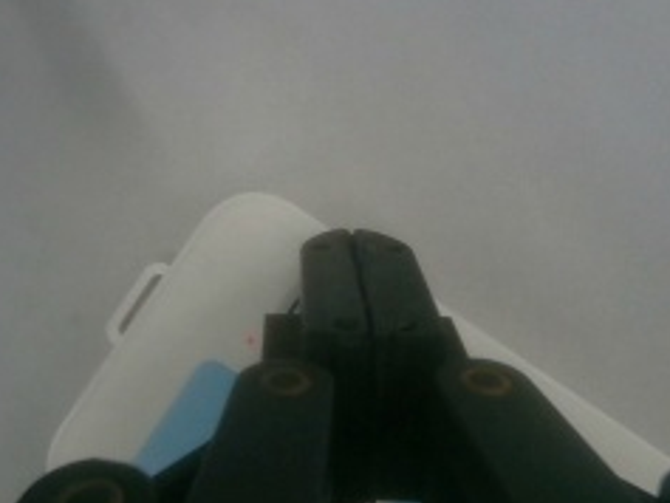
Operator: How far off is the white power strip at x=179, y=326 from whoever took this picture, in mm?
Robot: 110 mm
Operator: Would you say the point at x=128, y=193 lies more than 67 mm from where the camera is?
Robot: yes
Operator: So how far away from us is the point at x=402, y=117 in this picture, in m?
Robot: 0.14 m
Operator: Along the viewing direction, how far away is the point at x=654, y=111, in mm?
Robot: 146 mm
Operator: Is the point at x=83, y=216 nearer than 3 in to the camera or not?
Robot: no
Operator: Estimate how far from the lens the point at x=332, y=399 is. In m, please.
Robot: 0.07 m
